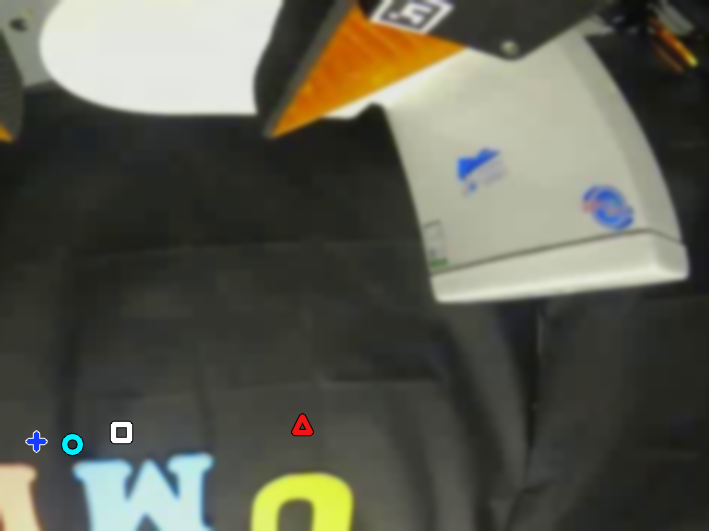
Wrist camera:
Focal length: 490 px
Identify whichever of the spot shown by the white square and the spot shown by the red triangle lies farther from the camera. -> spot shown by the red triangle
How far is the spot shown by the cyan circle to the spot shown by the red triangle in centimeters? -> 61.2
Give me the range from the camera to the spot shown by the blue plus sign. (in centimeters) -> 97.0
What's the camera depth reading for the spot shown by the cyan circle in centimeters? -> 100.4
